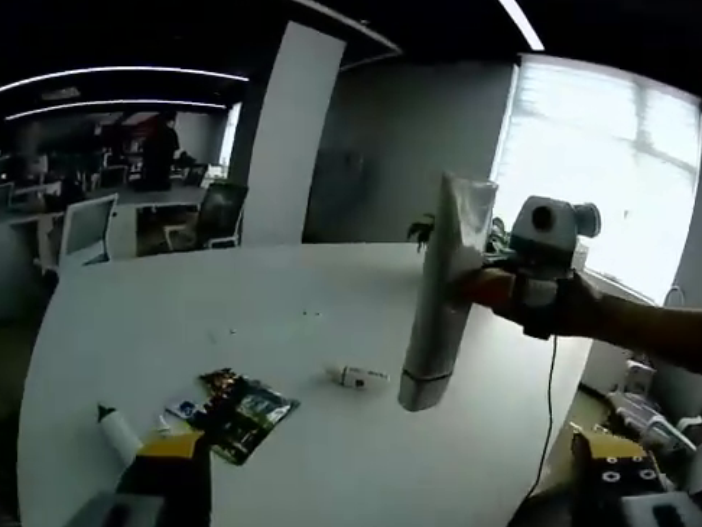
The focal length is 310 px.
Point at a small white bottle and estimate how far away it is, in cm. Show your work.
Position in the image: (348, 376)
Edges: (327, 373), (387, 383)
Span in pixels = √((387 - 327)² + (383 - 373)²) = 61 px
Physical span ≈ 11.0 cm
Depth = focal length · physical span / span in pixels = 310 · 11.0 / 61 = 55.9 cm
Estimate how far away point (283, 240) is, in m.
3.06
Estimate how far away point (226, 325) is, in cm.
58.9
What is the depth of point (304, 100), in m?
2.45
